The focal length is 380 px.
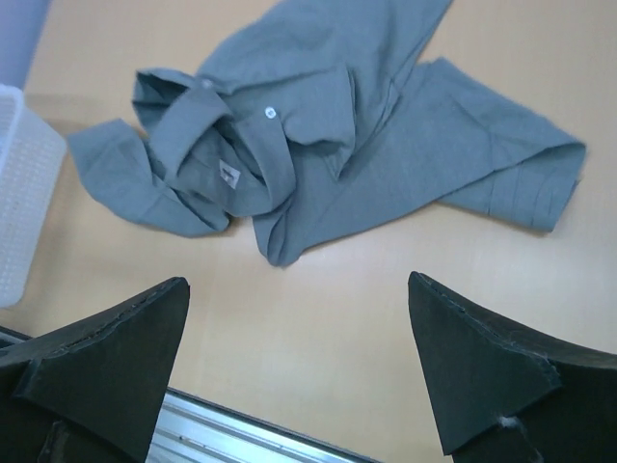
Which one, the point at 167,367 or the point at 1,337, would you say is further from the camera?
the point at 1,337

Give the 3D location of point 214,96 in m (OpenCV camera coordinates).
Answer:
(-0.104, -0.149, 0.411)

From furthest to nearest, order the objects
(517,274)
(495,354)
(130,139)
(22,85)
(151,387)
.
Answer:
(22,85) > (130,139) > (517,274) > (151,387) > (495,354)

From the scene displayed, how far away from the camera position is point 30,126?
1.753ft

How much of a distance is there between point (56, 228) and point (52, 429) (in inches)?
24.80

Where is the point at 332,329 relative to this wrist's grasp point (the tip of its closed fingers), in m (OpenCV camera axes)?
(0.029, 0.083, 0.262)

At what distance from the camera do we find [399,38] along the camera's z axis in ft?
1.469

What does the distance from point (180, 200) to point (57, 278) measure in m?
0.263

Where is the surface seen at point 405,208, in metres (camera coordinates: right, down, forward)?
(0.101, -0.027, 0.405)

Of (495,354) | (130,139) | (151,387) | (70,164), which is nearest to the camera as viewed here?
(495,354)

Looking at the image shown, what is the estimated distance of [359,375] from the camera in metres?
0.393

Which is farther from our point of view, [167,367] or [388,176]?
[388,176]

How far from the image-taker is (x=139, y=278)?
0.517 meters

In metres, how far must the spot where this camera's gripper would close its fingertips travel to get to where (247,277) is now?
0.320

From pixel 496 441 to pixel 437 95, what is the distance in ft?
1.321

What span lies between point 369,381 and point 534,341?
1.095ft

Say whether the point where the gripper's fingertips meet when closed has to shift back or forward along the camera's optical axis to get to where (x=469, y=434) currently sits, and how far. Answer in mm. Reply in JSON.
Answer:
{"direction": "back", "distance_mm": 56}

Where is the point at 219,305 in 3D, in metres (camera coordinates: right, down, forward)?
(-0.111, 0.087, 0.465)

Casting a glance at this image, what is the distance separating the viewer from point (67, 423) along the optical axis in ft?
0.247

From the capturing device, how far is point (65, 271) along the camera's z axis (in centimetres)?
56.8

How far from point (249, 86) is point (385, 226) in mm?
235

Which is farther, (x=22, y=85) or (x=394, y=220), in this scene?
(x=22, y=85)

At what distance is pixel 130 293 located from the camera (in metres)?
0.517

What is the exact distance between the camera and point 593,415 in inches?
2.13

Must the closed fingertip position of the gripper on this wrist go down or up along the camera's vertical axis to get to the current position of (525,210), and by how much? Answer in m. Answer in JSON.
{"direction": "up", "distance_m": 0.042}

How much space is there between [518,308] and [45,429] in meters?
0.375

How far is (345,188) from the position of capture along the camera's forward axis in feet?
1.427
